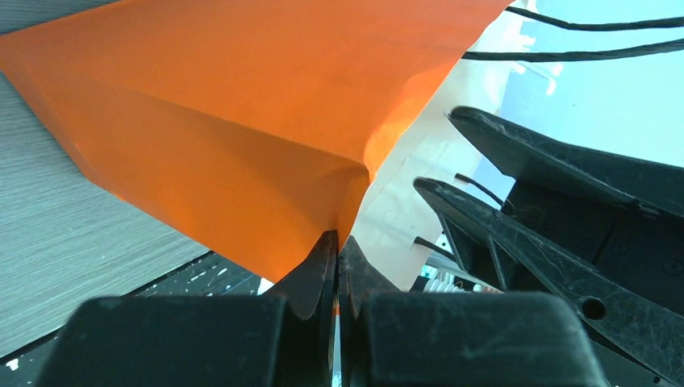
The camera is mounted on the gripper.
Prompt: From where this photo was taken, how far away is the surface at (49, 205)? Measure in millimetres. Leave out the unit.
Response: 265

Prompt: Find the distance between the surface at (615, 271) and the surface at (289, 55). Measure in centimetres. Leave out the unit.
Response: 16.6

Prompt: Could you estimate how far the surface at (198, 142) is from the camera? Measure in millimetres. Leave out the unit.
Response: 134

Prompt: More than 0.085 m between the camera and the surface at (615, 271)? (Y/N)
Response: Y

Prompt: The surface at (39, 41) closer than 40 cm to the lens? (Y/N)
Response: Y

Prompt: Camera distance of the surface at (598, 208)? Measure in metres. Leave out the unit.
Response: 0.160

